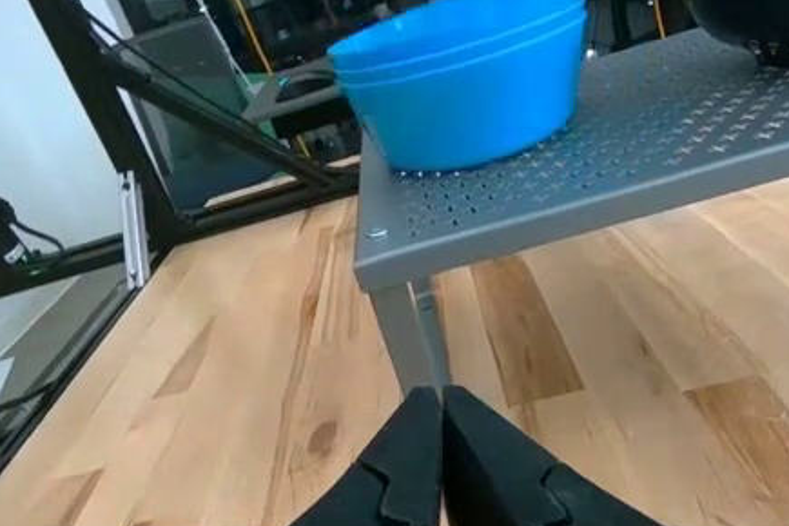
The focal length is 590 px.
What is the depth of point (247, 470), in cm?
35.0
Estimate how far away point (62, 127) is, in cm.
264.9
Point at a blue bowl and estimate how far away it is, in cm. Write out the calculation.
Position in the image: (463, 115)
Opposite edges: (370, 135), (578, 78)
Span in pixels = √((578 − 370)² + (135 − 78)²) = 216 px
True span ≈ 9.5 cm
Distance from the camera = focal length × true span ÷ span in pixels = 590 × 9.5 ÷ 216 = 25.9 cm
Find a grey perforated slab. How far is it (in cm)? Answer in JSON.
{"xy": [697, 126], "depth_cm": 23.6}
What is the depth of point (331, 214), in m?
0.705
